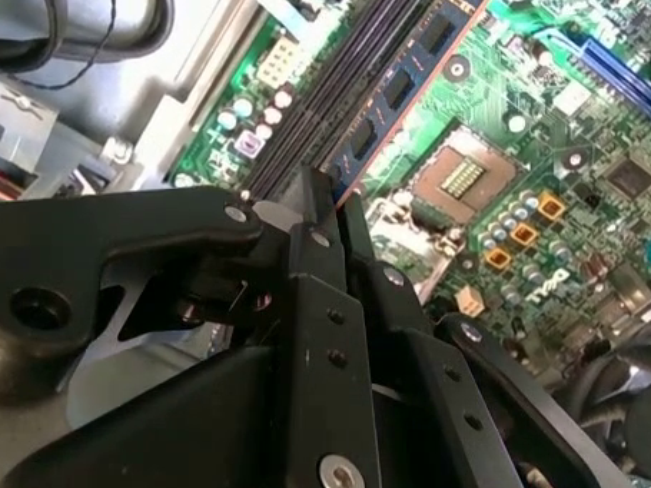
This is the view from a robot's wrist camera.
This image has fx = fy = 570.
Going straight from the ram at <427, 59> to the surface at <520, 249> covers 7 inches.
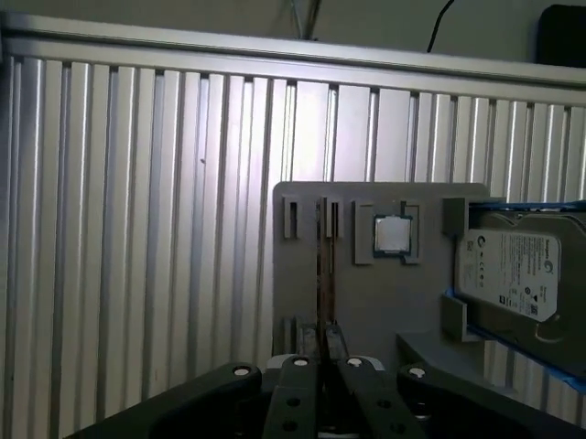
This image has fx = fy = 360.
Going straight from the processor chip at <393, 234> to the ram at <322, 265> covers 3 inches.
